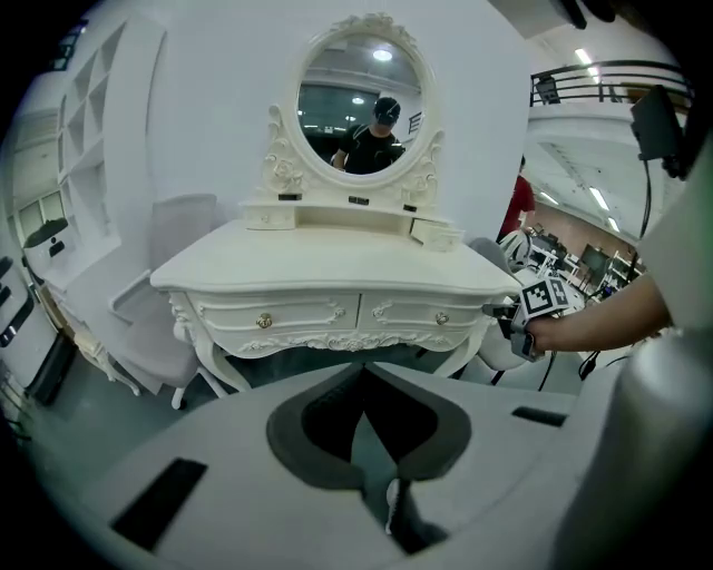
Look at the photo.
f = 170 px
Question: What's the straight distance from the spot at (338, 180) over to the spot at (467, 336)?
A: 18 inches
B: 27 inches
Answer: B

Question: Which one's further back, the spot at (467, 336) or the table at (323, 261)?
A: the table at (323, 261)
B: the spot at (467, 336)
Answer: B

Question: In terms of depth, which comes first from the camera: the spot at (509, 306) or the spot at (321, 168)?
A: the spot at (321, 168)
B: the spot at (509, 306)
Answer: B

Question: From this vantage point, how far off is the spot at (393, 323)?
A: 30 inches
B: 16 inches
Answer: B

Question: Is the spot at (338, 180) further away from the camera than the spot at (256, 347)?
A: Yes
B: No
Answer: A

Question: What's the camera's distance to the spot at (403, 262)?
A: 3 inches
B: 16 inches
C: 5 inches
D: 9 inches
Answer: B

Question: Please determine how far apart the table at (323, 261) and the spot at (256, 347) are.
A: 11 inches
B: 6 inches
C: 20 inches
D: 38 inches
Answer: A

